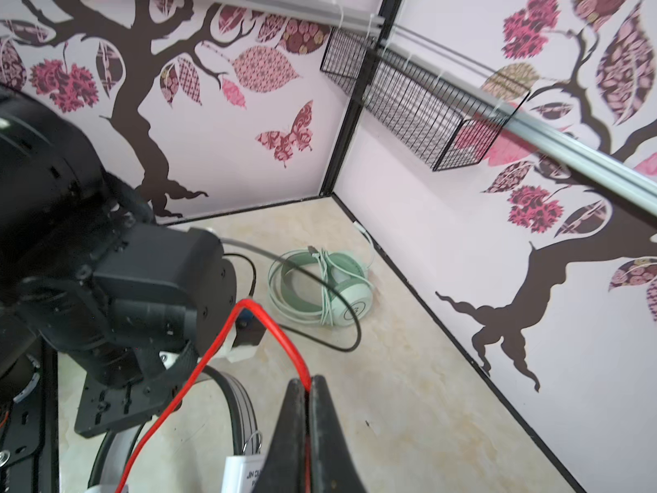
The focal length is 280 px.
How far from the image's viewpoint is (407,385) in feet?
1.871

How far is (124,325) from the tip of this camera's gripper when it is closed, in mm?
119

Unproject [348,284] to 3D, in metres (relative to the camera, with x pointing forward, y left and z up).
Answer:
(0.558, -0.036, -0.068)

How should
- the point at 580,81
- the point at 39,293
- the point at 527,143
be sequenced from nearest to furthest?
the point at 39,293 → the point at 580,81 → the point at 527,143

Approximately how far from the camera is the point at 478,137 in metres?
0.556

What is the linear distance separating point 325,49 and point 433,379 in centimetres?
70.5

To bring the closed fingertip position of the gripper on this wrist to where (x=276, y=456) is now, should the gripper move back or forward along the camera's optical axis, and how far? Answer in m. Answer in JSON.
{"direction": "back", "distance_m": 0.032}

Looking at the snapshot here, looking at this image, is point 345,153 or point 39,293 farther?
point 345,153

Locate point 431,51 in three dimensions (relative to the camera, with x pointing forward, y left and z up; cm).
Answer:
(59.7, -21.9, 39.3)

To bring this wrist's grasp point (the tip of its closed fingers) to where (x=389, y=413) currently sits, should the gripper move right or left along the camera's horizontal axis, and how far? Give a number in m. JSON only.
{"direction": "right", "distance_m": 0.115}

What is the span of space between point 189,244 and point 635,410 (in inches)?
28.50

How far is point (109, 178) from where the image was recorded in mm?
166

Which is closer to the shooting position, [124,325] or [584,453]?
[124,325]

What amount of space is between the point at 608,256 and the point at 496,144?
248mm

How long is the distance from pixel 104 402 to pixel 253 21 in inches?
23.65

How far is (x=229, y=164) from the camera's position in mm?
690

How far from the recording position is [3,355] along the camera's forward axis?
288mm

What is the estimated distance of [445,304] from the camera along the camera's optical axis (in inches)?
28.56

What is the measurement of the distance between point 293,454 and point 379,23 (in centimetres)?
77.4

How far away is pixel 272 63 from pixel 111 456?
652 millimetres

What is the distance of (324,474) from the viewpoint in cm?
6.0

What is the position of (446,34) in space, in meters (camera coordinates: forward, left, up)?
(0.569, -0.240, 0.408)

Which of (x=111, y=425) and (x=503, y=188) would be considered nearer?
(x=111, y=425)

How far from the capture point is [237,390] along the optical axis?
10.04 inches

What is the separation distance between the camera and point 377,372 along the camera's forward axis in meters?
0.566

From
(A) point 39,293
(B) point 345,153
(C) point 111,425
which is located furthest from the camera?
(B) point 345,153

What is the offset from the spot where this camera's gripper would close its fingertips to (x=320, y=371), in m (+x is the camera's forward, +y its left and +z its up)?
(0.432, 0.008, -0.171)
